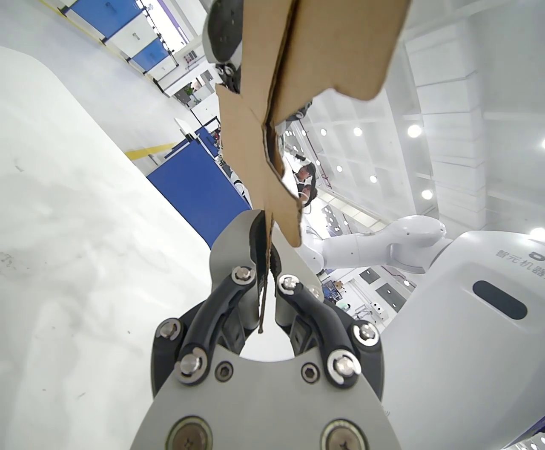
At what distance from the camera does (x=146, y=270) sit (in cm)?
32.9

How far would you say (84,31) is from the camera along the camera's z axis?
2.905 meters

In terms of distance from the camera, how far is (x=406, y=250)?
45.9 cm

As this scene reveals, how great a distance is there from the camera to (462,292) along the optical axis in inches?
11.37

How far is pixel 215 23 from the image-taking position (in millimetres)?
158

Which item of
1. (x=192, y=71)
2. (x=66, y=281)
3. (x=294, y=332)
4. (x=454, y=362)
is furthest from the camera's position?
(x=192, y=71)

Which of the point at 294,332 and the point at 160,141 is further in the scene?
the point at 160,141

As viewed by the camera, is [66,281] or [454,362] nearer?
[66,281]

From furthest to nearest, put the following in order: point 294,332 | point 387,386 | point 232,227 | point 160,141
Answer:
point 160,141 > point 387,386 > point 232,227 > point 294,332

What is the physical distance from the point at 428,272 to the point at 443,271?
0.108 feet

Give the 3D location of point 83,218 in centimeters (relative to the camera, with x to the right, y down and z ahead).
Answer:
(-25.6, -1.7, 27.4)

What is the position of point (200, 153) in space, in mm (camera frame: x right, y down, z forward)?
(-329, -388, 1019)

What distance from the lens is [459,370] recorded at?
0.804ft

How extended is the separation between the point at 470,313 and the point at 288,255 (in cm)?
34.1

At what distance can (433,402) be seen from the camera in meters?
0.243

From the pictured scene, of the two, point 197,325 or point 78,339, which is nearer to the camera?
point 197,325

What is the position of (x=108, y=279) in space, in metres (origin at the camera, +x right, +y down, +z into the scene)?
(-0.203, 0.064, 0.255)

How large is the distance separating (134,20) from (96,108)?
3.088 m

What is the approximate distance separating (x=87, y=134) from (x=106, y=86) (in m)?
3.310

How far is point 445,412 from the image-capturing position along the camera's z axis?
231 mm

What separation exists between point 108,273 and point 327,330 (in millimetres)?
301

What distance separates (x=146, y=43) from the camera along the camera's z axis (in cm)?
410.2

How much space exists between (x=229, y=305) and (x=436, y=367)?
0.352 meters
